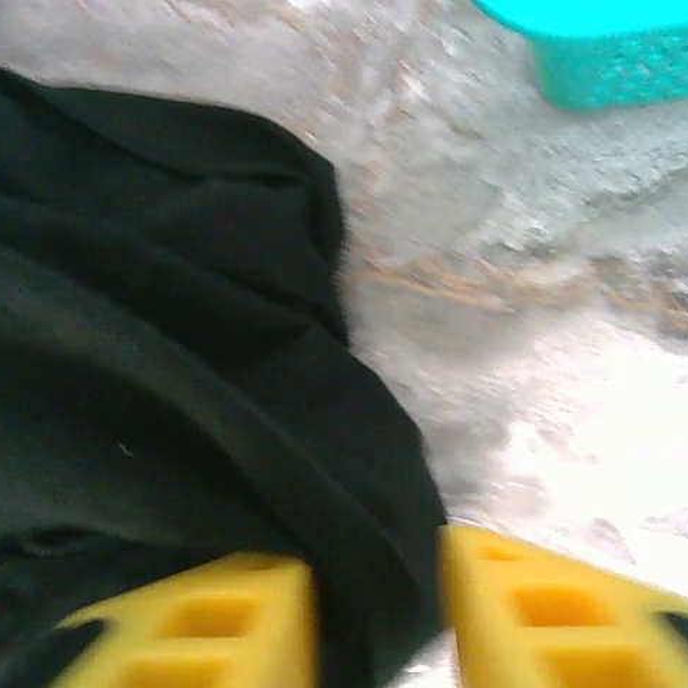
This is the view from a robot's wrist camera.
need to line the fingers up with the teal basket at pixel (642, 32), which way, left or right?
right
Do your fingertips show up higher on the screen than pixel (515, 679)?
yes
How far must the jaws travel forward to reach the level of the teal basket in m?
0.082 m
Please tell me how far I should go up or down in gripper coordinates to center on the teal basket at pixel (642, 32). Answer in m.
0.083 m up
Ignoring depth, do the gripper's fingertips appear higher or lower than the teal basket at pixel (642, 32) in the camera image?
lower
